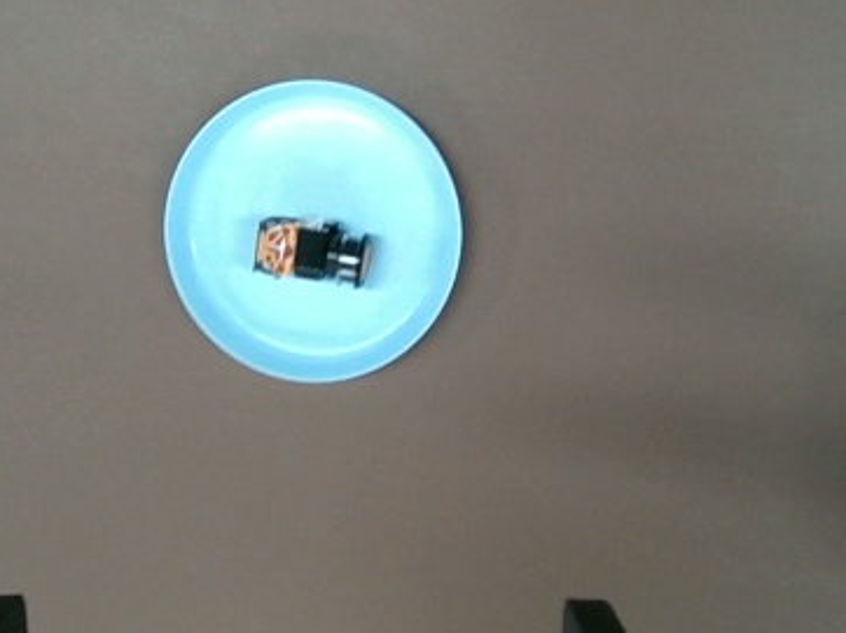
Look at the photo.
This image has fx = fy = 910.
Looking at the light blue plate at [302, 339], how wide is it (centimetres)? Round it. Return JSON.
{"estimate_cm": 19}
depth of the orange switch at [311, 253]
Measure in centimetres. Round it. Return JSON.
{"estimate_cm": 54}
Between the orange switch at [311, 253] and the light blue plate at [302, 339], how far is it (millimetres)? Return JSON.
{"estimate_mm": 65}
